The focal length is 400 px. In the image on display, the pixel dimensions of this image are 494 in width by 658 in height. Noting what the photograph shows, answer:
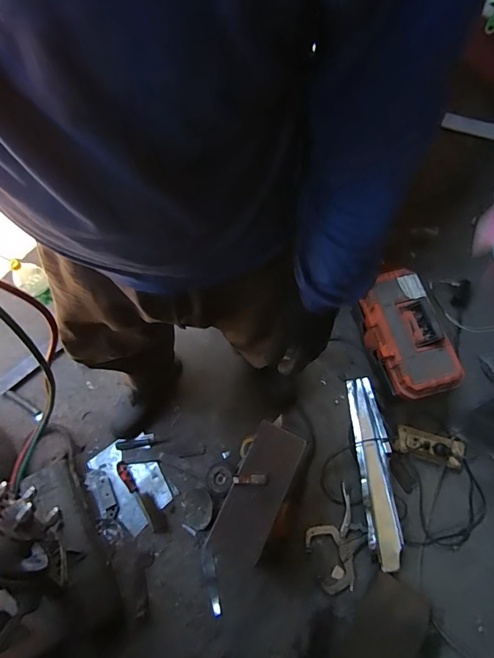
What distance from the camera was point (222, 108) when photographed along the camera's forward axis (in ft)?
0.777

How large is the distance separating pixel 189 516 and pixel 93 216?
1072mm

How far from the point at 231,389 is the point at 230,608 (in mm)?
594

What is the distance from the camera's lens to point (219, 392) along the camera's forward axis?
1297 millimetres

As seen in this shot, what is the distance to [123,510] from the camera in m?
1.169

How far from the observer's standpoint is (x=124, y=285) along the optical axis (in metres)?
0.532

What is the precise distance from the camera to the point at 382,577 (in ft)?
3.634

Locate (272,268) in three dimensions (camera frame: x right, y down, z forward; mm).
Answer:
(35, -85, 546)

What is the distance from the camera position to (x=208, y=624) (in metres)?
1.066

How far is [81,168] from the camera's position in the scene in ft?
0.851

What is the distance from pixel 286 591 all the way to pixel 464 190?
1.370m

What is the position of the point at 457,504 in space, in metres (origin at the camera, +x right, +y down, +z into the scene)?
(0.611, 0.510, 1.167)

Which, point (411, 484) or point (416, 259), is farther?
point (416, 259)

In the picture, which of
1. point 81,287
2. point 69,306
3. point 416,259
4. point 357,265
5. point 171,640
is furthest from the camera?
point 416,259

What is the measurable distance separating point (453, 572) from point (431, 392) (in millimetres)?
497

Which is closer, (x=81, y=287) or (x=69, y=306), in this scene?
(x=81, y=287)

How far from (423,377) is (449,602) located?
600mm

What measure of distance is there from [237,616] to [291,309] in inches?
37.29

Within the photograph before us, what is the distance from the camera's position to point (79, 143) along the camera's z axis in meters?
0.239

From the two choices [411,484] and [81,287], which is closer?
[81,287]

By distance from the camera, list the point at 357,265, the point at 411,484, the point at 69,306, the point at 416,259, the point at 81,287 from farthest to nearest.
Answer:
1. the point at 416,259
2. the point at 411,484
3. the point at 69,306
4. the point at 81,287
5. the point at 357,265

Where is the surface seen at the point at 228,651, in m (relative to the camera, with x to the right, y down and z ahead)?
(-0.048, 0.838, 1.048)

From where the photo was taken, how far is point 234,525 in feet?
3.061
